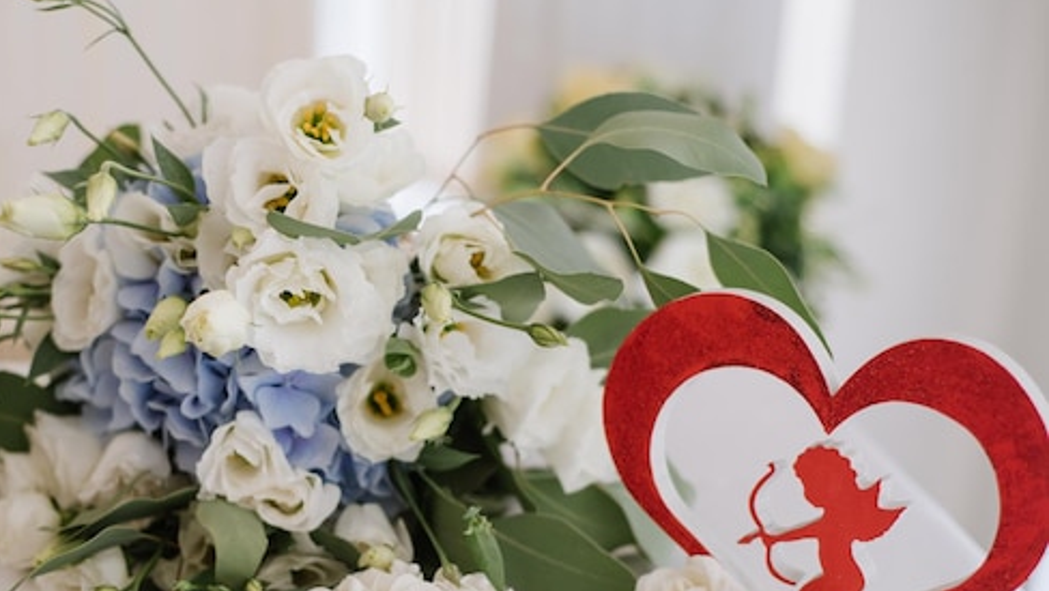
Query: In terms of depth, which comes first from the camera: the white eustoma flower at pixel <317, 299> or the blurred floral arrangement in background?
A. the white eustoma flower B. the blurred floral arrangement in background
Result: A
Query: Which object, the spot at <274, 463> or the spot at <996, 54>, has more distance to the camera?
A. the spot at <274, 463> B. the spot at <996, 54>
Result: B
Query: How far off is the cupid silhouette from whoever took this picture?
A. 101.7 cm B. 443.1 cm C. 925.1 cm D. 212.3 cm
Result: A
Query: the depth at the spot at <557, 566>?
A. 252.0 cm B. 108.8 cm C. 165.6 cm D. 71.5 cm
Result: B
